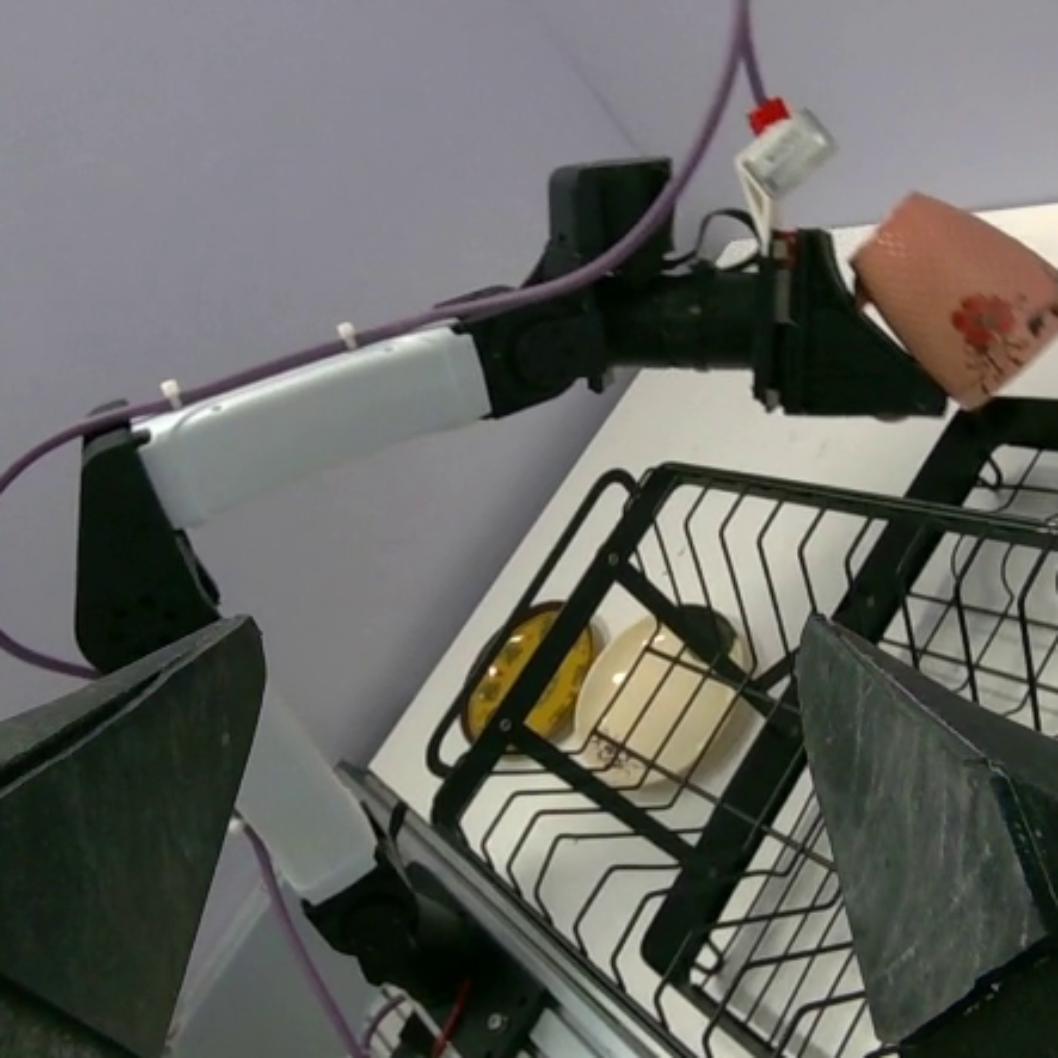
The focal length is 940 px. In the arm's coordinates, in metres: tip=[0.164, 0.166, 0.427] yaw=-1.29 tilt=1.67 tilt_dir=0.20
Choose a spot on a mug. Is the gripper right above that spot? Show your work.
Mug: at (963, 292)
Going straight down, the gripper lands: right of the image
Error right in the image ≈ 0.084 m, after correcting for the viewing angle (in raw pixels, the point is left of the landing spot)
Error up in the image ≈ 0.327 m
Image right, in the arm's axes = (cos(yaw), sin(yaw)) = (cos(-1.29), sin(-1.29)) = (0.277, -0.961)
Image up, in the arm's axes = (-sin(yaw), cos(yaw)) = (0.961, 0.277)
Move = error right × image right + error up × image up = 0.084 × (0.277, -0.961) + 0.327 × (0.961, 0.277) = (0.338, 0.010) m
New position = tip + move = (0.164, 0.166) + (0.338, 0.010) = (0.502, 0.176) m
Length of the move = √(0.338² + 0.010²) = 0.338 m
Lined up (within 0.02 m)? 0.338 ≥ 0.02, so no
